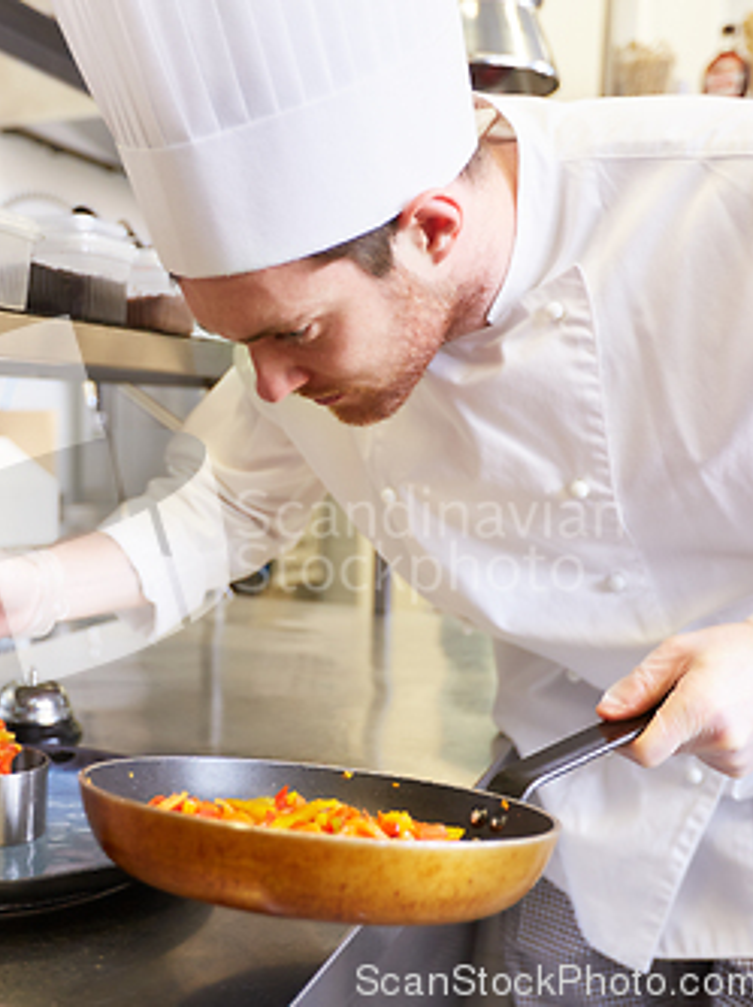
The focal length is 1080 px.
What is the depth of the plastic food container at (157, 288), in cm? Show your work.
Edge pixels: (152, 248), (152, 331)
True size ≈ 9.6 cm
Apparent size = 331 − 248 = 83 px
Distance from the camera = focal length × true size / apparent size = 1080 × 9.6 / 83 = 124.9 cm
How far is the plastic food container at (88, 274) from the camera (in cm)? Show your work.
Edge pixels: (85, 209), (85, 321)
True size ≈ 11.5 cm
Apparent size = 321 − 209 = 112 px
Distance from the camera = focal length × true size / apparent size = 1080 × 11.5 / 112 = 110.9 cm
